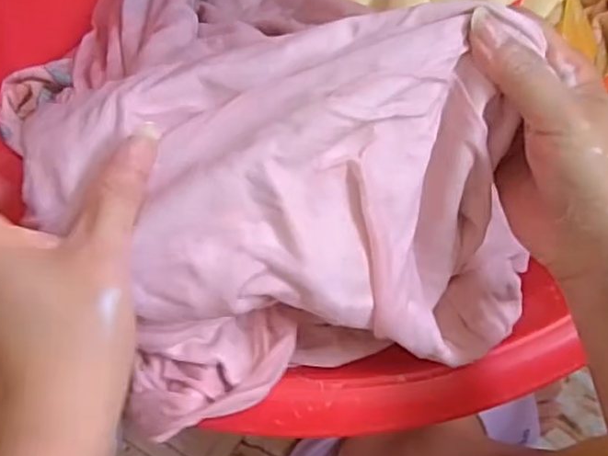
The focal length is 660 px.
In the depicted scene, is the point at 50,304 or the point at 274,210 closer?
the point at 50,304

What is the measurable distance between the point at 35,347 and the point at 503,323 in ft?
0.86

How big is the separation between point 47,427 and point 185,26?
297mm

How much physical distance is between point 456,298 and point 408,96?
0.14 m

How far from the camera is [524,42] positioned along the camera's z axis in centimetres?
28.6

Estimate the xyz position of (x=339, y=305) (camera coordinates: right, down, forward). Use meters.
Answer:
(0.016, 0.035, 0.304)

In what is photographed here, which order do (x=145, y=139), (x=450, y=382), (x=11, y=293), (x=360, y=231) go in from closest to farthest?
(x=11, y=293) → (x=145, y=139) → (x=360, y=231) → (x=450, y=382)

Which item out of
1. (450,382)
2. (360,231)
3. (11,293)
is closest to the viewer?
(11,293)

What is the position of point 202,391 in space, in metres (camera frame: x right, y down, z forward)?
(-0.047, 0.076, 0.314)

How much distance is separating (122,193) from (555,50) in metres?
0.20

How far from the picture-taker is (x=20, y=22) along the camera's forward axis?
0.55 meters

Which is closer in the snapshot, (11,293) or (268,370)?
(11,293)

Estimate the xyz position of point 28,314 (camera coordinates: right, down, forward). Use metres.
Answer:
(-0.099, 0.031, 0.238)

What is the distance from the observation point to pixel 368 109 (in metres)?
0.28

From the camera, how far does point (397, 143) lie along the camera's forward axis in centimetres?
29.2

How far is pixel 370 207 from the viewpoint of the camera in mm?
295

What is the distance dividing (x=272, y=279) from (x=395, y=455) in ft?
0.93

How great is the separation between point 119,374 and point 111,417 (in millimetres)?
16

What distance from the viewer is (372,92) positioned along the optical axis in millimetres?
275

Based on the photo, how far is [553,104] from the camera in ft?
0.91

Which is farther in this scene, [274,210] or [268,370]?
[268,370]

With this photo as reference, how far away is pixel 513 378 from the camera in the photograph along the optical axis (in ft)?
1.31

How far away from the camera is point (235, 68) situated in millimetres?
290
